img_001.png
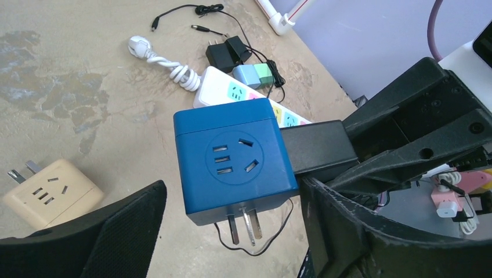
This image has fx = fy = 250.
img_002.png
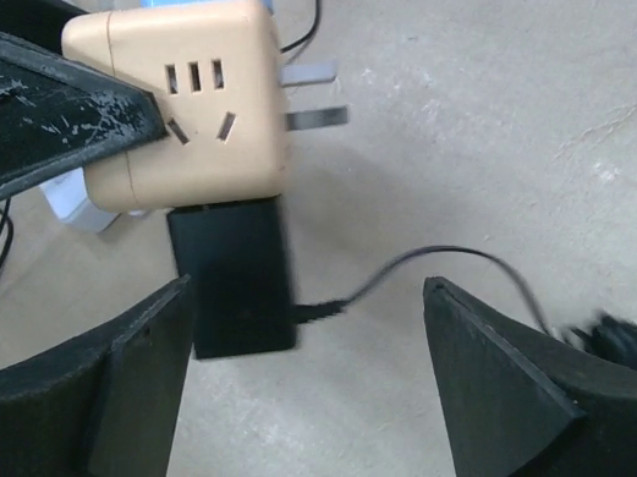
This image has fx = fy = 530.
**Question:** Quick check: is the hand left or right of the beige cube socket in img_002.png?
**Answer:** right

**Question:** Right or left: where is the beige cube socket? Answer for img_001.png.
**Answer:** left

